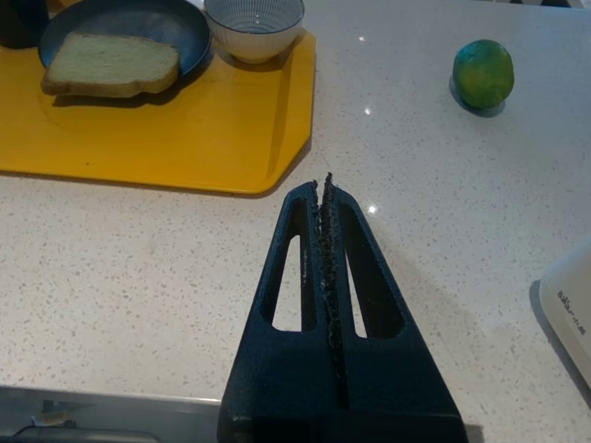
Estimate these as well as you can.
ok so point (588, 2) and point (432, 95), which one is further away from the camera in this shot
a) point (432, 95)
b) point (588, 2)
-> b
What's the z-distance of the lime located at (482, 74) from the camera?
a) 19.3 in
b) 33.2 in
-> a
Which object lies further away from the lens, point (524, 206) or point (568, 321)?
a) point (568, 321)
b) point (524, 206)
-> b
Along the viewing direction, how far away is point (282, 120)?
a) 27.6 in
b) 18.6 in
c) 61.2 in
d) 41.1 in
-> b
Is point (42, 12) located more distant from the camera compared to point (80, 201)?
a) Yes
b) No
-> a
